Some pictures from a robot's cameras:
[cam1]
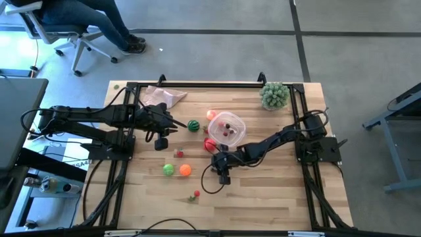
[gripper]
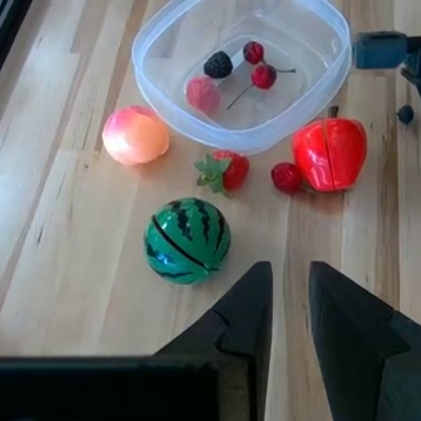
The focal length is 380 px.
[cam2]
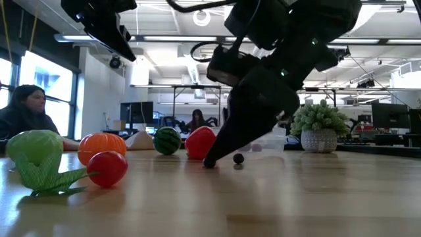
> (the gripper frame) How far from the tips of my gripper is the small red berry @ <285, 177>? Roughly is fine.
about 203 millimeters
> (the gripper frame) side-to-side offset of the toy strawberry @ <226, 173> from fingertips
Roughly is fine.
left: 40 millimeters
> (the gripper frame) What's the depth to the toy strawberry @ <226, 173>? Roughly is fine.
about 306 millimeters
